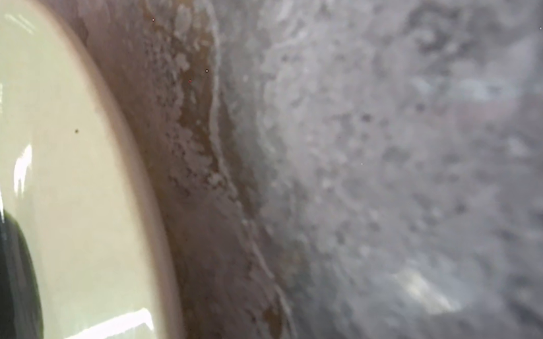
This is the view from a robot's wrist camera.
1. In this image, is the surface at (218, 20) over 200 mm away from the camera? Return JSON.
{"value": false}
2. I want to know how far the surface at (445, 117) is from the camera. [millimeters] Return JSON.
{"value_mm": 57}
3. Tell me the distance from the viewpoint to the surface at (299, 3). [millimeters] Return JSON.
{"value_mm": 67}
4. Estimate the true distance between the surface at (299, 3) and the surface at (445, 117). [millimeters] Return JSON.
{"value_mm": 25}
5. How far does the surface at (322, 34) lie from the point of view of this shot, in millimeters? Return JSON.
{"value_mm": 66}
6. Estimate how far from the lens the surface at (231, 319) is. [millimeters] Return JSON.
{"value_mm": 86}
